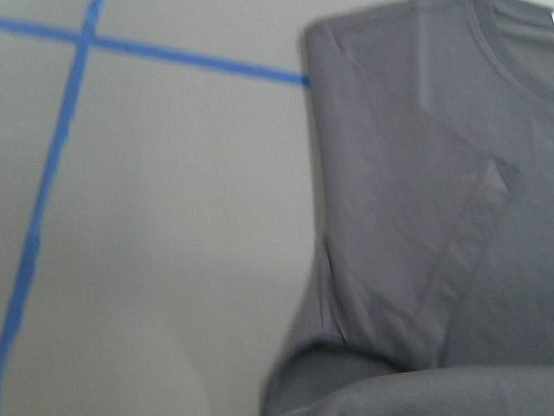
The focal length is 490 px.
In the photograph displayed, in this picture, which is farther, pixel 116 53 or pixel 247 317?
pixel 116 53

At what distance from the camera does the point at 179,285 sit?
0.314m

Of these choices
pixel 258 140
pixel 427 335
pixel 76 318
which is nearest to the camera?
pixel 76 318

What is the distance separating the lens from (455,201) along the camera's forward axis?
0.352 meters

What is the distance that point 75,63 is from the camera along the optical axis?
34.6 centimetres

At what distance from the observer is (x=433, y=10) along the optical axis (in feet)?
1.304

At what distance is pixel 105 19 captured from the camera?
35.8cm

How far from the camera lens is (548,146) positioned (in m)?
0.375

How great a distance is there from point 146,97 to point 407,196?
0.198 meters

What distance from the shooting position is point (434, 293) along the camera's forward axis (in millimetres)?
332

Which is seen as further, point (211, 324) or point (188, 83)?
point (188, 83)

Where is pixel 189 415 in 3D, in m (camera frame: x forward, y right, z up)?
(0.295, -0.052, -0.125)

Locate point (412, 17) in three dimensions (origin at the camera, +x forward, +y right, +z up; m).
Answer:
(0.393, 0.110, 0.154)

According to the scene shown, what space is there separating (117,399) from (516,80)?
1.219 feet

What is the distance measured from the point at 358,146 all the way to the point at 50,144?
0.695ft

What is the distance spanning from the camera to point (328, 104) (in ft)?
1.188

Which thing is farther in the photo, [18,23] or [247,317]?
[18,23]

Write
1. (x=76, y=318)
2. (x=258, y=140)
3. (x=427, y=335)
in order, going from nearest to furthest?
(x=76, y=318) < (x=427, y=335) < (x=258, y=140)

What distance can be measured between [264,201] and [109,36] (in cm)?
16.5

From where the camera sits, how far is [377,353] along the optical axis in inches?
12.51

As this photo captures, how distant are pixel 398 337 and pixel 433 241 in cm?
7.2

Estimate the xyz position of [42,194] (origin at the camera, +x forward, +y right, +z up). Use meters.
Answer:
(0.319, -0.151, 0.009)

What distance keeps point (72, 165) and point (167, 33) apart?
120 millimetres
